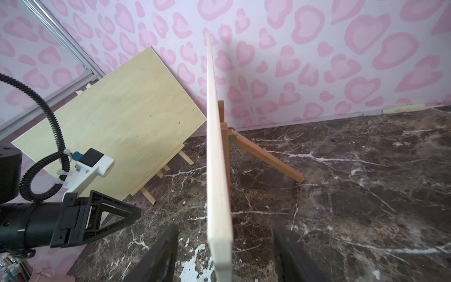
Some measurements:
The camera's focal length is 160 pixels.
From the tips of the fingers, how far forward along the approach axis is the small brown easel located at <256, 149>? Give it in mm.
199 millimetres.
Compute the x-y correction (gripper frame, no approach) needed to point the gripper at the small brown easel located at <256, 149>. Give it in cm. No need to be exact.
Right by 6 centimetres, then down by 6 centimetres.
